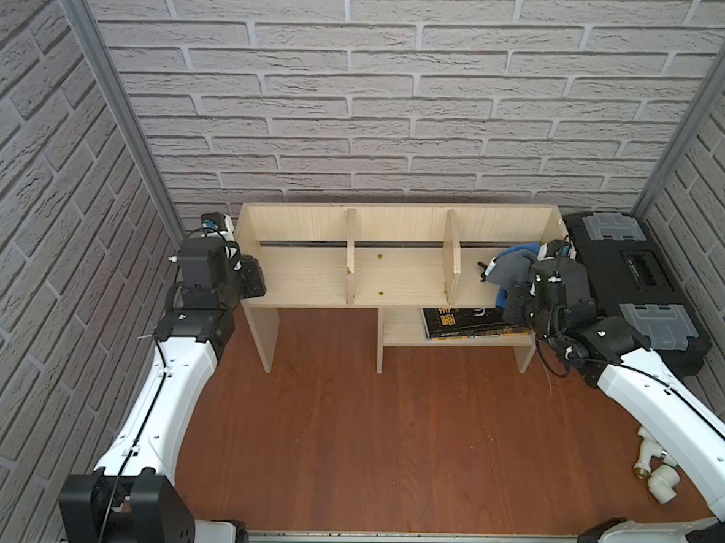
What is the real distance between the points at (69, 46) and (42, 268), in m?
0.404
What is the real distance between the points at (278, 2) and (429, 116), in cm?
35.7
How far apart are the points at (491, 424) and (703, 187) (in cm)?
66.6
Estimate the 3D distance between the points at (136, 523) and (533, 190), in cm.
104.8
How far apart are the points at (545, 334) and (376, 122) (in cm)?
60.8
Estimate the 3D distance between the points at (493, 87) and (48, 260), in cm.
88.0
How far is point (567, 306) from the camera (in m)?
0.578
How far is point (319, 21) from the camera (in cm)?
80.9
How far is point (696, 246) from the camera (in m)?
0.944
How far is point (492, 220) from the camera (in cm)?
83.6
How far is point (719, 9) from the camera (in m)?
0.796
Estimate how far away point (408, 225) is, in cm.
84.6
